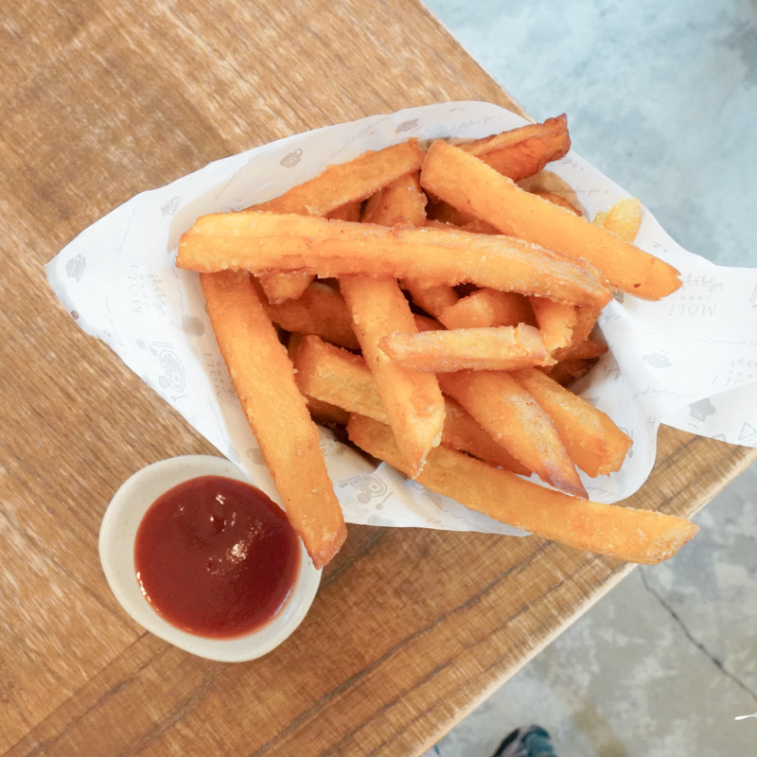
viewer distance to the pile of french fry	0.27 m.
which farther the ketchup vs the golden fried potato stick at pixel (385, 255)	The ketchup.
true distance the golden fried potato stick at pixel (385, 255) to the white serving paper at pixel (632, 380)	0.09 m.
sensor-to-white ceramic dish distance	0.32 m.
